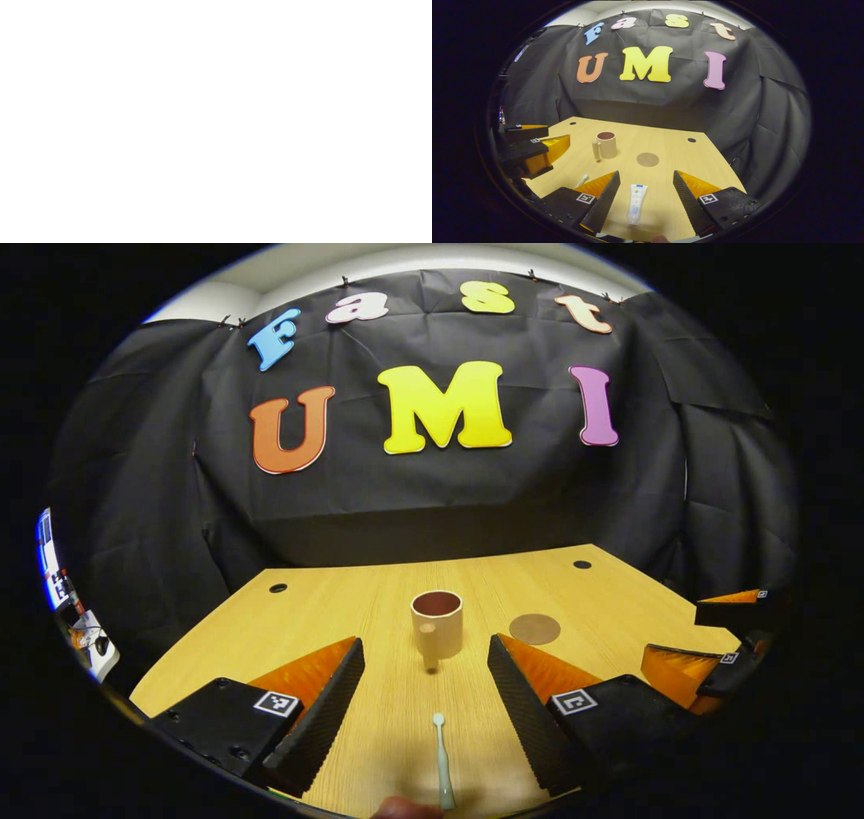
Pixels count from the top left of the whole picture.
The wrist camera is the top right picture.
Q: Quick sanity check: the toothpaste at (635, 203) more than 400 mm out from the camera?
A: no
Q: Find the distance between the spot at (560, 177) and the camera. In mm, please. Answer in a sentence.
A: Seen from the camera, the spot at (560, 177) lies at a depth of 271 mm.
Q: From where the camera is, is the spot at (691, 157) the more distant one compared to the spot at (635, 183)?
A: yes
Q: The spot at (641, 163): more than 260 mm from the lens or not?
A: yes
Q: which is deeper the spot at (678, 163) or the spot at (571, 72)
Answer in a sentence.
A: Comparing the spot at (571, 72) and the spot at (678, 163), the more distant object is the spot at (571, 72).
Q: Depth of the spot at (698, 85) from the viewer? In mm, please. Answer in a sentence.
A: From the lens, the spot at (698, 85) is about 584 mm away.
